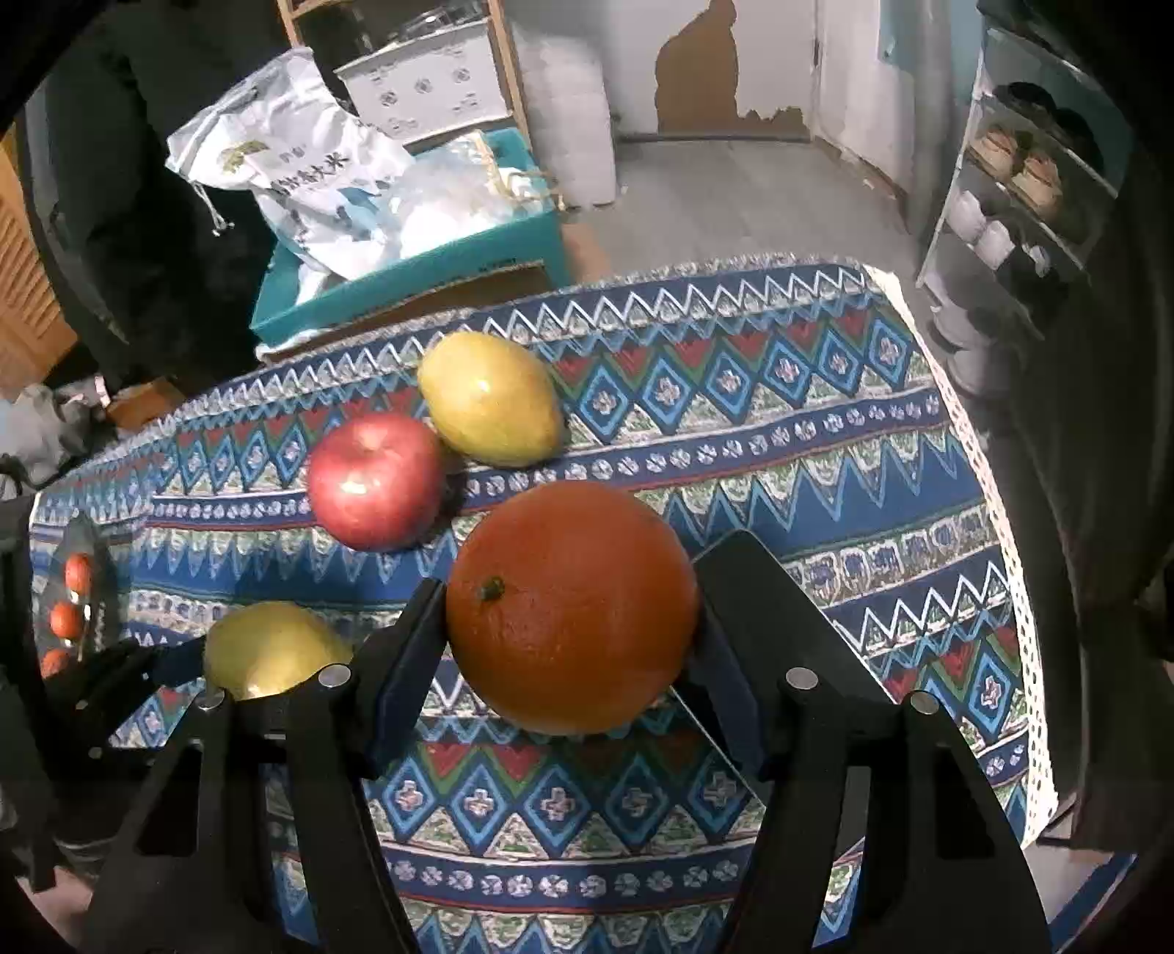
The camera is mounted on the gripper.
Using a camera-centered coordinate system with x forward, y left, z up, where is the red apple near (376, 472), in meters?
(0.191, 0.086, 0.001)
